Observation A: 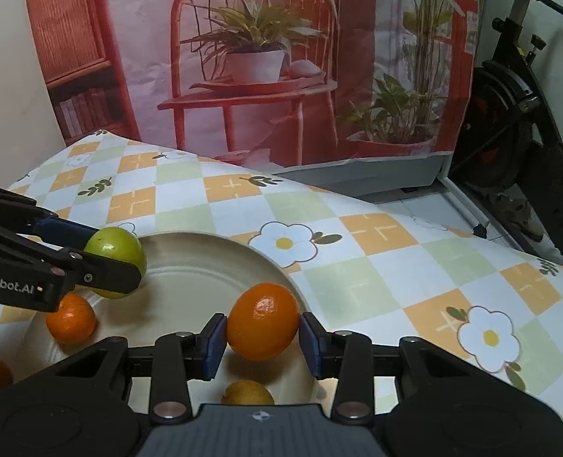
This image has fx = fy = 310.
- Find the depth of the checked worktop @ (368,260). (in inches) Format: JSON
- {"answer_in": 9.5}
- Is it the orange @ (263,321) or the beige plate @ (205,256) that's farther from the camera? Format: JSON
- {"answer": "beige plate"}
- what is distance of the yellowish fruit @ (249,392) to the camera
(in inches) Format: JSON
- {"answer_in": 5.4}
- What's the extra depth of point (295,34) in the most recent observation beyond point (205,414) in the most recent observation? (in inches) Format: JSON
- {"answer_in": 23.9}
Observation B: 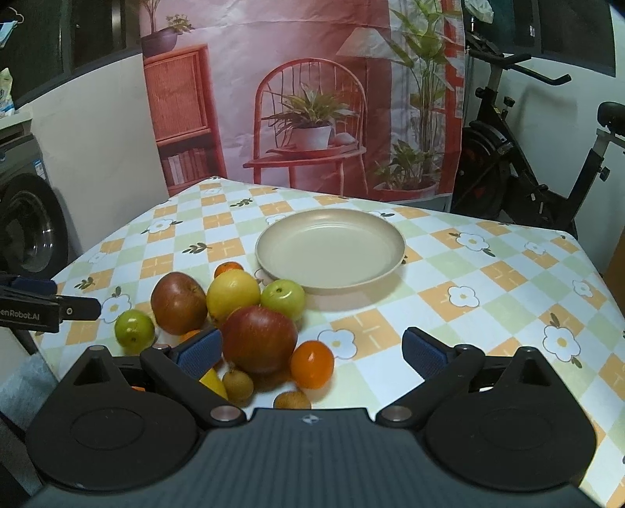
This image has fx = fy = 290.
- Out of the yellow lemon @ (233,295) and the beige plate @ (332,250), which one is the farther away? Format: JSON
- {"answer": "beige plate"}
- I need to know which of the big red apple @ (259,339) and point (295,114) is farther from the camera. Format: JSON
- {"answer": "point (295,114)"}
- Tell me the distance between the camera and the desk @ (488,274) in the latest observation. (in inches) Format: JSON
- {"answer_in": 13.5}
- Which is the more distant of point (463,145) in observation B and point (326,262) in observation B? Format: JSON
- {"answer": "point (463,145) in observation B"}
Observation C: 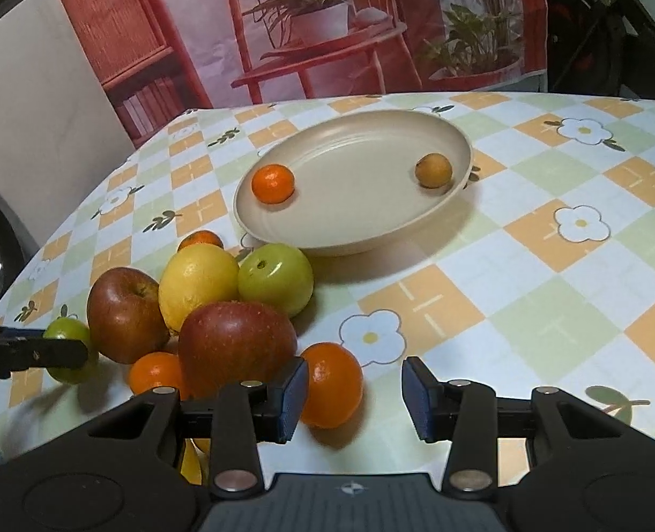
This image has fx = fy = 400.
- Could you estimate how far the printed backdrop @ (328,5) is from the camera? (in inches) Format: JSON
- {"answer_in": 31.5}
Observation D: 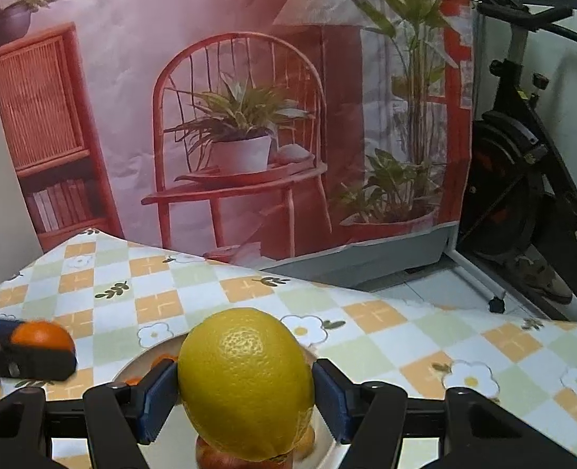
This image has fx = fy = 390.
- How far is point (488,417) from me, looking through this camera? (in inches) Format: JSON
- {"answer_in": 2.9}
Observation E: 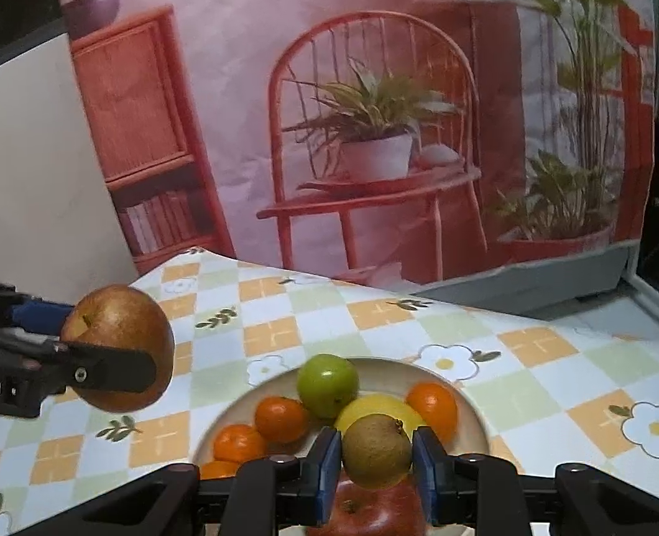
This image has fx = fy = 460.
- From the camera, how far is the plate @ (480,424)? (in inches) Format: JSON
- {"answer_in": 10.6}
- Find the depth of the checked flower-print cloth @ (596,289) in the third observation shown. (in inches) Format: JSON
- {"answer_in": 7.7}
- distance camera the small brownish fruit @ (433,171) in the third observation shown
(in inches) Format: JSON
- {"answer_in": 11.2}
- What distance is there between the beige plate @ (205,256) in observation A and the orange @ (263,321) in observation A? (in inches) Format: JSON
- {"answer_in": 4.0}
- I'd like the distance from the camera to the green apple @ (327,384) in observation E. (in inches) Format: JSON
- {"answer_in": 12.4}
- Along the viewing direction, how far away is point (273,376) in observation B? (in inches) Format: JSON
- {"answer_in": 9.7}
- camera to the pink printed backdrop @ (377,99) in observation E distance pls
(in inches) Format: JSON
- {"answer_in": 33.2}
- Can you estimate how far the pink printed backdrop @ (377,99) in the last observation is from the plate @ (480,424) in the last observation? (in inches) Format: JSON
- {"answer_in": 28.0}
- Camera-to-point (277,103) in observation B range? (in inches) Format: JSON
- {"answer_in": 34.2}
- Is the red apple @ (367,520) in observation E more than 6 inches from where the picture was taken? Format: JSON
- {"answer": true}
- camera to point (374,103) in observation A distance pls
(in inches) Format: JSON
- {"answer_in": 32.9}
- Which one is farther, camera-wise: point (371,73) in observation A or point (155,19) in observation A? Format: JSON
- {"answer": "point (371,73) in observation A"}
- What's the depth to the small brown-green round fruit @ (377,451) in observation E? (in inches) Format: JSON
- {"answer_in": 4.8}
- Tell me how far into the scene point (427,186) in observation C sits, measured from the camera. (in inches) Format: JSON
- {"answer_in": 11.6}
